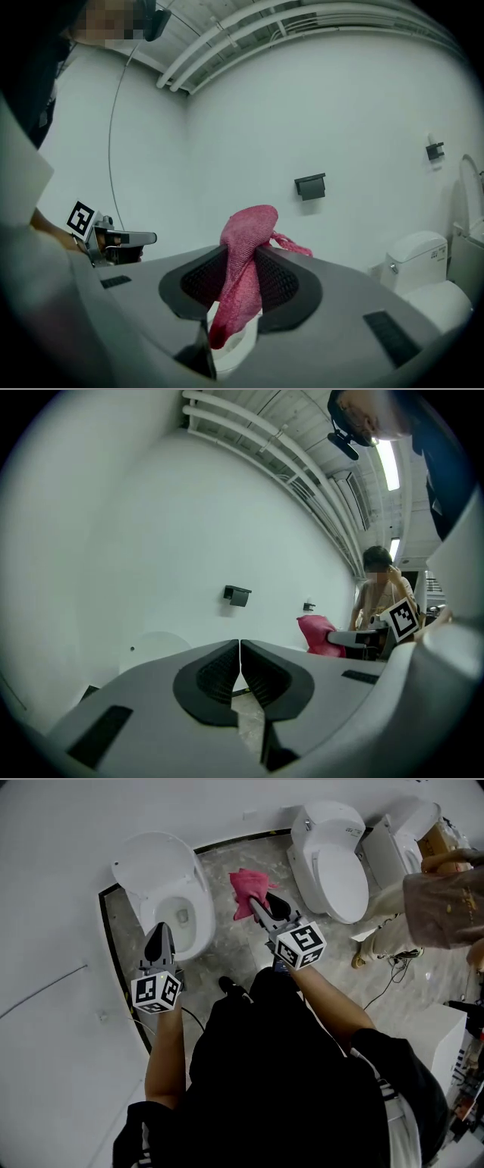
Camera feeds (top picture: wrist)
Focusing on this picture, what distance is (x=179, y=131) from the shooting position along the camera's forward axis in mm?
1146

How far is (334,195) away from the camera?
23.16 inches

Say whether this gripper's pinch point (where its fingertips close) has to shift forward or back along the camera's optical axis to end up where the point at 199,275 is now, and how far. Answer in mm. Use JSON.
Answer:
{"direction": "back", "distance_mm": 41}

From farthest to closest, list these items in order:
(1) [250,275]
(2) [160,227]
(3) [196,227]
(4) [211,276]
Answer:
(3) [196,227] > (2) [160,227] > (1) [250,275] > (4) [211,276]

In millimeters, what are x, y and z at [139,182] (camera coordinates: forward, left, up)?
(734, 838, 78)

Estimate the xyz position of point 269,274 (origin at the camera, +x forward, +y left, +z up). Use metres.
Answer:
(0.082, -0.022, -0.068)

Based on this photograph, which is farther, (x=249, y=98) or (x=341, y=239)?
(x=249, y=98)

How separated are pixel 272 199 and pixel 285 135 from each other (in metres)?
0.452

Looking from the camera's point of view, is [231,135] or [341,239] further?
[231,135]

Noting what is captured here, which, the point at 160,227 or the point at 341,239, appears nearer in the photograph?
the point at 341,239

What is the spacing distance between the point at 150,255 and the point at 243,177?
3.215 ft

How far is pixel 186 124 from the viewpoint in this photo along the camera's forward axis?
1259mm

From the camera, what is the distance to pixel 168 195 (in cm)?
94.8

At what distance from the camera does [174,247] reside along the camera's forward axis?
2.892 feet

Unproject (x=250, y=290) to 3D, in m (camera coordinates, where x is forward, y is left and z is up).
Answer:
(0.093, -0.007, -0.097)

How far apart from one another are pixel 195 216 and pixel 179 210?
19.1 cm

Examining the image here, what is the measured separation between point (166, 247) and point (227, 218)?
605 millimetres

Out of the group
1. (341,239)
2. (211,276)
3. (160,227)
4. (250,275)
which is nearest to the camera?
(211,276)

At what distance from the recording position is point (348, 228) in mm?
543

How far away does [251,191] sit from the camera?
0.855 m

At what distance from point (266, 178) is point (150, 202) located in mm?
948

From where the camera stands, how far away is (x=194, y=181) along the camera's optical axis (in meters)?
1.174

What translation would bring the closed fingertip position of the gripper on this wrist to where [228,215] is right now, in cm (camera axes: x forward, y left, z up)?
(85.4, 11.9, -14.2)

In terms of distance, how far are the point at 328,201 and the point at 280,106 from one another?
0.744m

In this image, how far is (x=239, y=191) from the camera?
0.905 meters

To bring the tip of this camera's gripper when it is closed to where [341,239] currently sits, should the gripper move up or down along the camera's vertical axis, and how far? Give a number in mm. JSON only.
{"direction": "down", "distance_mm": 249}

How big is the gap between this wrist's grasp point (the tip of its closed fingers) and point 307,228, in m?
0.727
